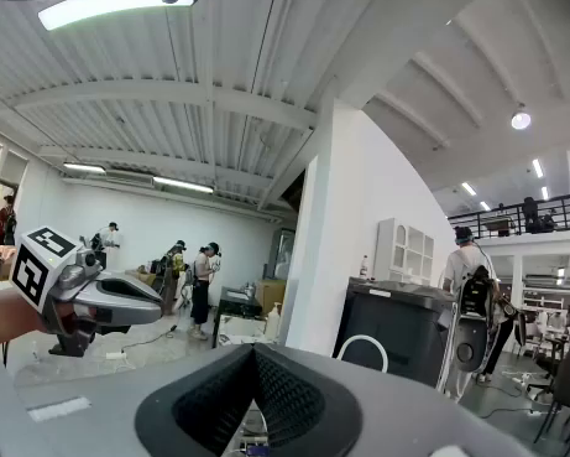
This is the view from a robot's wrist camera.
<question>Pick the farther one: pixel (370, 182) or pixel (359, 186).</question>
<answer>pixel (370, 182)</answer>
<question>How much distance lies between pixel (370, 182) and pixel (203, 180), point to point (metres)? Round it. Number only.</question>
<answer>3.0</answer>
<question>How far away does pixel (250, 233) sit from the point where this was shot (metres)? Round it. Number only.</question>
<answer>4.3</answer>
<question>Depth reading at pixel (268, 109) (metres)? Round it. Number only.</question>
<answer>1.7</answer>
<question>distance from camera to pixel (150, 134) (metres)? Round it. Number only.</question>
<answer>2.3</answer>
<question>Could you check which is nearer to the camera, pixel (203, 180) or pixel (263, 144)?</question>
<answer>pixel (263, 144)</answer>
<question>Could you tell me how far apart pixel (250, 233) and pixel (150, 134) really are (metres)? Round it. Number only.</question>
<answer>2.9</answer>
